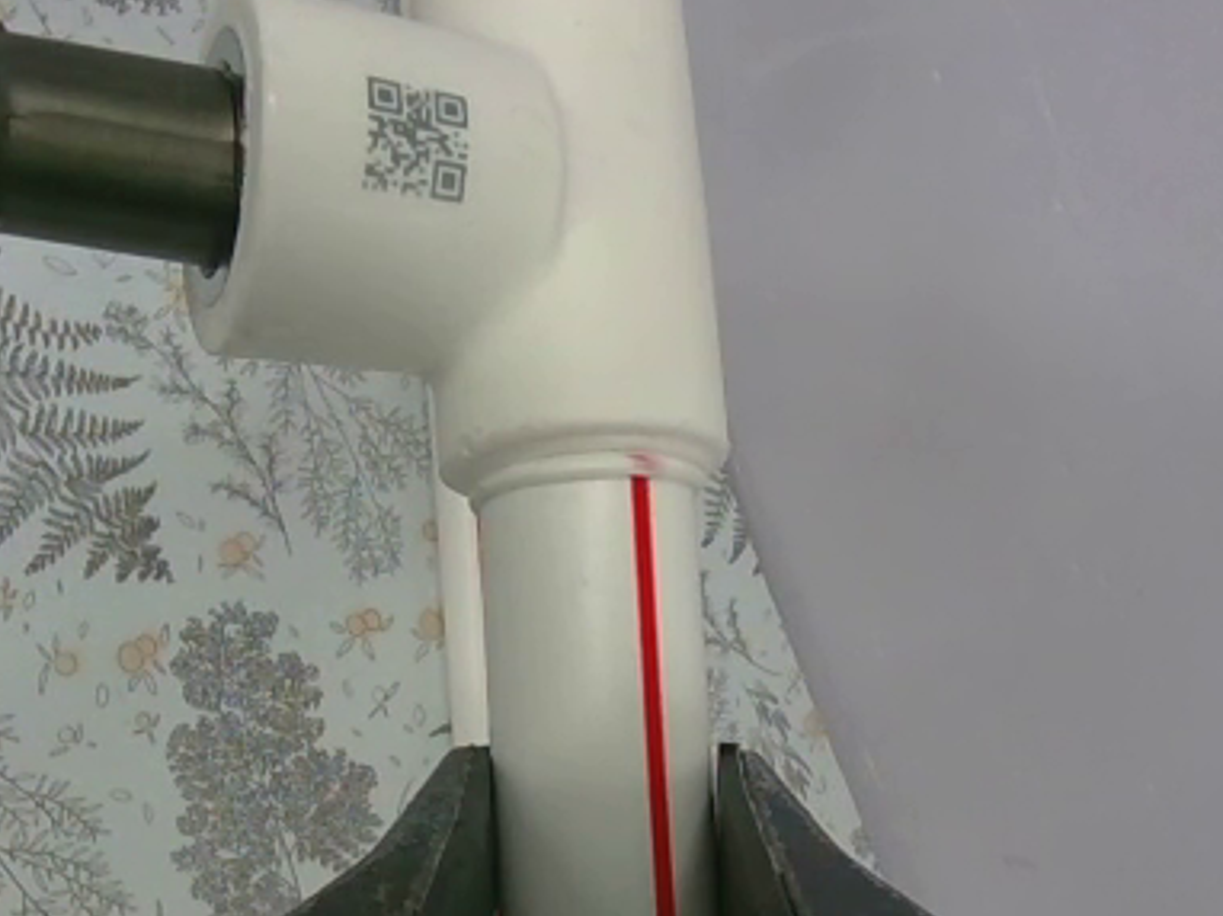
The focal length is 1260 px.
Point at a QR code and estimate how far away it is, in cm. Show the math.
Position in the image: (414, 123)
Edges: (413, 197), (420, 88)
Size in pixels = √((420 - 413)² + (197 - 88)²) = 109 px
True size ≈ 1.1 cm
Distance = focal length × true size / size in pixels = 1260 × 1.1 / 109 = 12.7 cm
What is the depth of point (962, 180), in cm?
53.2
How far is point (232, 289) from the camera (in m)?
0.120
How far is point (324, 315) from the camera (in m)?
0.124
